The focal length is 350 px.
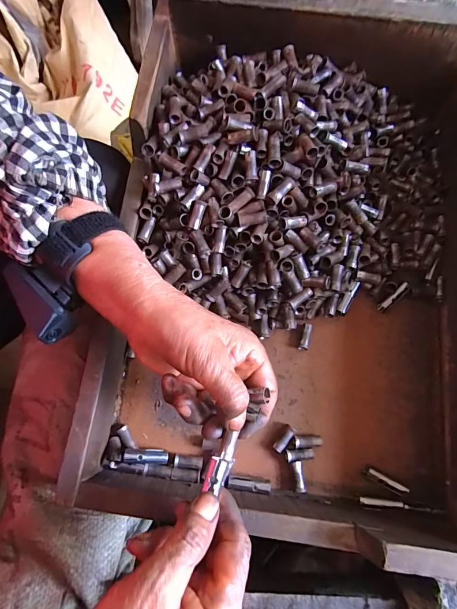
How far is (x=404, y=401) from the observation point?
0.336 meters

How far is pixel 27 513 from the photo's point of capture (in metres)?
0.281

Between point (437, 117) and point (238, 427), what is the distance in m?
0.395

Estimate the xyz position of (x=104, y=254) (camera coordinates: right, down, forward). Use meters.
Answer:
(-0.087, -0.036, 0.250)

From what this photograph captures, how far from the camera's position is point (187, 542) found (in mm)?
196

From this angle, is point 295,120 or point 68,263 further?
point 295,120

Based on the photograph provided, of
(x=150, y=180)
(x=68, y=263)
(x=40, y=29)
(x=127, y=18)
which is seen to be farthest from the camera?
(x=127, y=18)

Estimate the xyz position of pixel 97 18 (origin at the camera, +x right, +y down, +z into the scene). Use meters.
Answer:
(-0.239, -0.521, 0.643)

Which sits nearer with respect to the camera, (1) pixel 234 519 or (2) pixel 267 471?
(1) pixel 234 519

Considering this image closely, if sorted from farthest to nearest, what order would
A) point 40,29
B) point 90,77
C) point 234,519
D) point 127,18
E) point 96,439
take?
point 127,18 → point 40,29 → point 90,77 → point 96,439 → point 234,519

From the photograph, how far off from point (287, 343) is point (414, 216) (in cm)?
18.8

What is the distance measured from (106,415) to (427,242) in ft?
1.138

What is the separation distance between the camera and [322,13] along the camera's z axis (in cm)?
32.0

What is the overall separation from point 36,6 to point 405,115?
26.28 inches

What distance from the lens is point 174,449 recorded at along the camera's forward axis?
31.9 centimetres

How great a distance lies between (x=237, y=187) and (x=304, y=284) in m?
0.106

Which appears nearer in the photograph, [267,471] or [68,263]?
[68,263]

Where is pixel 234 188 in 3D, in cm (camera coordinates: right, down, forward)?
(0.5, -10.2, 31.1)

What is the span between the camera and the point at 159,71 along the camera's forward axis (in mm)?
339

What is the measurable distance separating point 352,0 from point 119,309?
33.7 cm

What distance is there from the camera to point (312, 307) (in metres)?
0.337

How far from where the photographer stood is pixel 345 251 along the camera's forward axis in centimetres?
33.8

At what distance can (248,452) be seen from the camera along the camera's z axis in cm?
31.8
